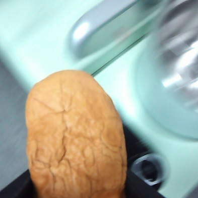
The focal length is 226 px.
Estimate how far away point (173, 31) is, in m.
0.241
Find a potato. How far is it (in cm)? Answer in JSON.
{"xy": [75, 156], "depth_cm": 9.9}
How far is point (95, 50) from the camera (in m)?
0.270
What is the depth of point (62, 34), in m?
0.275
